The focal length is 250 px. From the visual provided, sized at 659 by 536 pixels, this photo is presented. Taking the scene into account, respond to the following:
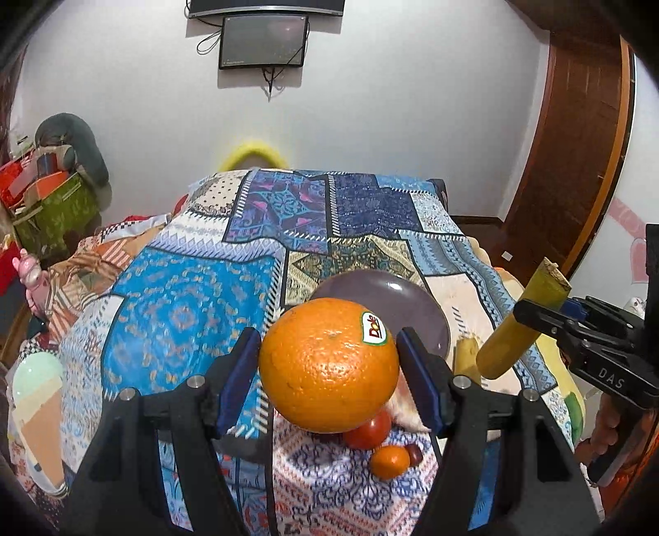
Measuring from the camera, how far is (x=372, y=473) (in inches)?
7.08

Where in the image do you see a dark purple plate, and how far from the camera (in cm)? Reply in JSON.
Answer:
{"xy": [395, 297], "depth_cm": 36.3}

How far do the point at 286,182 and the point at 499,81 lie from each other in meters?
1.787

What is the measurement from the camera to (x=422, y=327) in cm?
32.7

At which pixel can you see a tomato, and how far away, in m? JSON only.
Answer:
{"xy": [368, 429], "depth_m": 0.190}

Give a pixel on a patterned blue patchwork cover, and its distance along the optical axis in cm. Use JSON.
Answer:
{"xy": [197, 305], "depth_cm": 28.9}

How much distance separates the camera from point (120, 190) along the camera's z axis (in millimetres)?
1030

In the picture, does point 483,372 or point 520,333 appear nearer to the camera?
point 520,333

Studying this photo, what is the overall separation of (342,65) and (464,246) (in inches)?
42.91

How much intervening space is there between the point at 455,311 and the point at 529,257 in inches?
76.23

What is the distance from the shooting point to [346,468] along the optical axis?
0.604ft

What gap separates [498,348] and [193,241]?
0.448 m

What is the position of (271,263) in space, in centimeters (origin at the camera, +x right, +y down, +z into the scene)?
(-8.7, -0.3, 37.0)

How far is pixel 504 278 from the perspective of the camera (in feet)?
1.419

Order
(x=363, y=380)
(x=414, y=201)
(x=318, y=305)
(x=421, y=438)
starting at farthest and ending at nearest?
1. (x=414, y=201)
2. (x=421, y=438)
3. (x=318, y=305)
4. (x=363, y=380)

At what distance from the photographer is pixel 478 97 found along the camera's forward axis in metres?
1.194

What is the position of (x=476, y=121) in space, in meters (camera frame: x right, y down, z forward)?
(1.005, -0.988, 1.322)

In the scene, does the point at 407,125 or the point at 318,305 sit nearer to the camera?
the point at 318,305

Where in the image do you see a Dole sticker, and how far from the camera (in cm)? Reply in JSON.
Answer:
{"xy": [374, 329], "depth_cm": 10.5}

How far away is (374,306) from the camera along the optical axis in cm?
34.9

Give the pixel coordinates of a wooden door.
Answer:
(577,164)

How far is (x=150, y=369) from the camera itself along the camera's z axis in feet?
0.702
